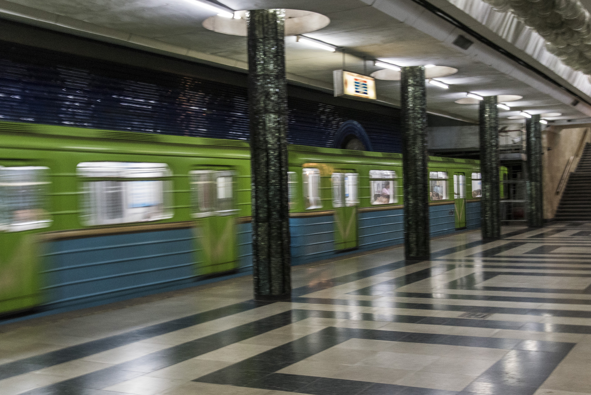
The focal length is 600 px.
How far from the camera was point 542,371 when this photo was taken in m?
4.56

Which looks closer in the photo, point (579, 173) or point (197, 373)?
point (197, 373)

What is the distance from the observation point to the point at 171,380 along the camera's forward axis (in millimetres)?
4742

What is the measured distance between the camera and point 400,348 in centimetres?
542

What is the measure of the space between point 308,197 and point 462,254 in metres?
3.77

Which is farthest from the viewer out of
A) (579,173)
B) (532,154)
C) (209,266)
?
(579,173)

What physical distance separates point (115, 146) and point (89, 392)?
4163 millimetres

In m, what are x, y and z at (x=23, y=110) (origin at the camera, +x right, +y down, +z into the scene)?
(-4.62, -1.48, 10.20)

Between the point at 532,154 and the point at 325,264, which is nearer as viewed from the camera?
the point at 325,264

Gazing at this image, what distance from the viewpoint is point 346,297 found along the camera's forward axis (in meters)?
8.20

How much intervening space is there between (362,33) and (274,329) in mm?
5307

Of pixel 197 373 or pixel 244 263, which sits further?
pixel 244 263

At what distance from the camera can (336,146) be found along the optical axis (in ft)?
64.1

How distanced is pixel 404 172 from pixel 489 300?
16.4ft

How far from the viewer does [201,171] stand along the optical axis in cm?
948

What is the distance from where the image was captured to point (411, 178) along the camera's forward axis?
12.2 m

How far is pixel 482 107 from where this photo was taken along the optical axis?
16812mm

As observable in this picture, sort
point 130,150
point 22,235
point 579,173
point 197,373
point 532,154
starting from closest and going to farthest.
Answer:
point 197,373 < point 22,235 < point 130,150 < point 532,154 < point 579,173

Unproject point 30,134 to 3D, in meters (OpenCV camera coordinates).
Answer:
(-3.11, -0.73, 7.03)

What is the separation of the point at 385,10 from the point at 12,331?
20.5 feet

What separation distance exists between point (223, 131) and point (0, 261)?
28.3 feet

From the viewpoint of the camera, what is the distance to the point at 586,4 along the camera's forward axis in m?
11.1

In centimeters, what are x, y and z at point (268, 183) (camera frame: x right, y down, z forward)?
(-37, -19, 812)
